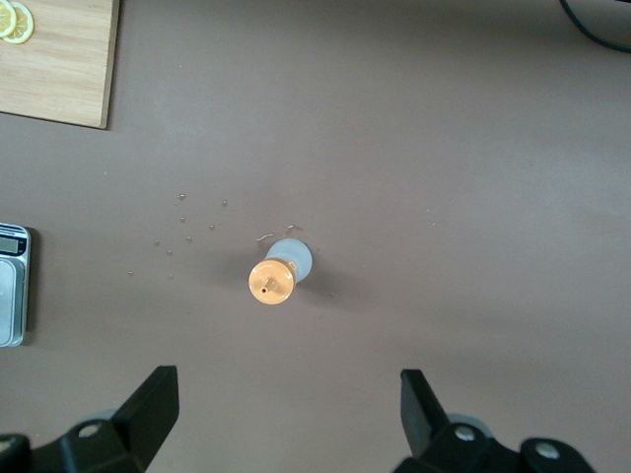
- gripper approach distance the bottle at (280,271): 28 cm
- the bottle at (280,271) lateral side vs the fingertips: Left
